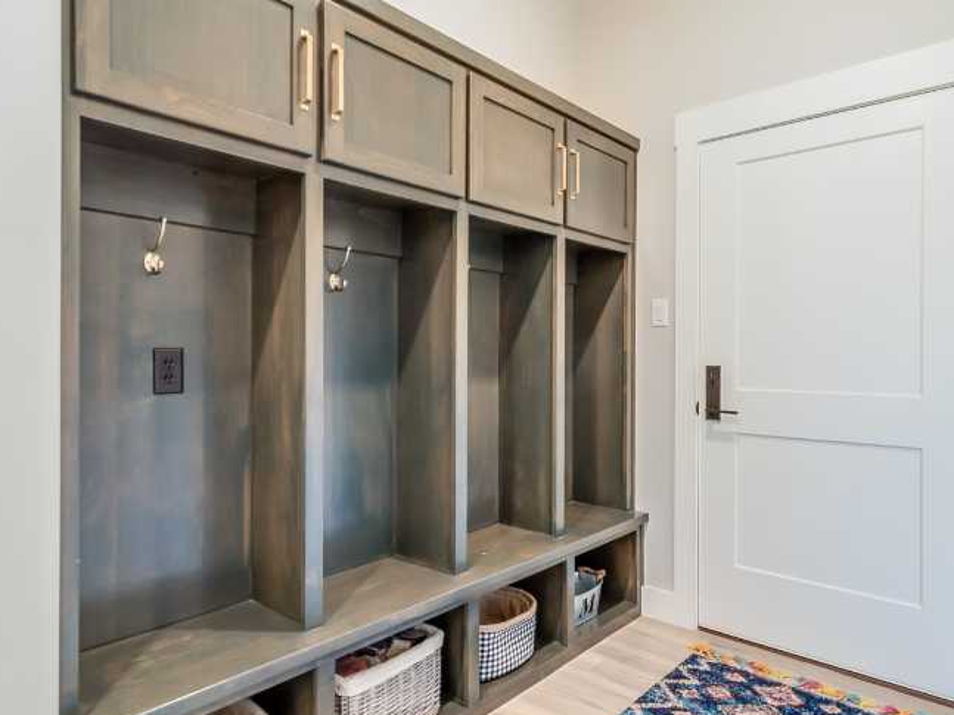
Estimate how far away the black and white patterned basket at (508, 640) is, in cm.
223.5
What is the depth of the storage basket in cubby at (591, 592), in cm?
268.8
